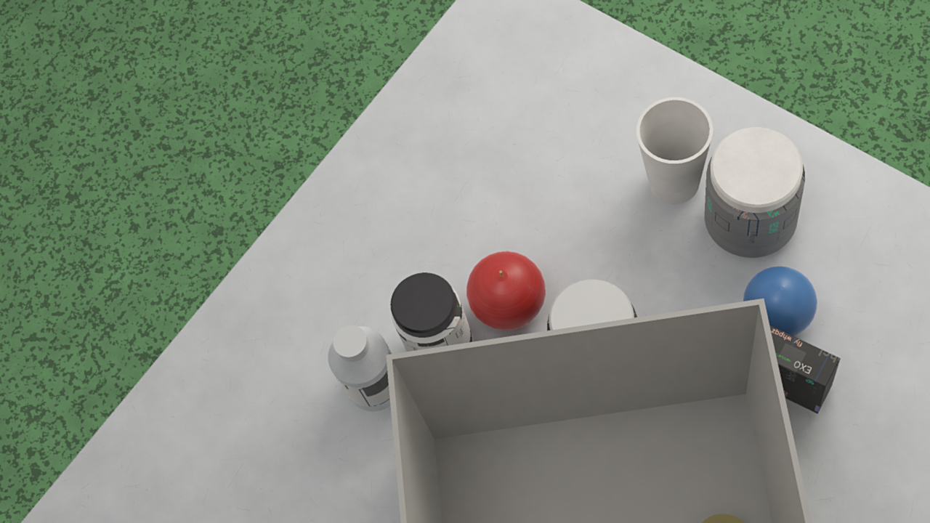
**Question:** which is deeper the jar seen at (x=429, y=313) or the surface at (x=295, y=119)
**Answer:** surface at (x=295, y=119)

**Question:** Is the surface at (x=816, y=120) nearer the camera than the surface at (x=309, y=405), or is it the reverse?
**Answer:** surface at (x=309, y=405)

**Question:** What's the straight distance from the ball seen at (x=785, y=298) over to the surface at (x=852, y=134) in feet? Roughly is fine. Digits only.
**Answer:** 3

**Question:** Estimate how far from the lens the bottle seen at (x=361, y=366) is. [feet] Roughly is fine. Digits only.
**Answer:** 4

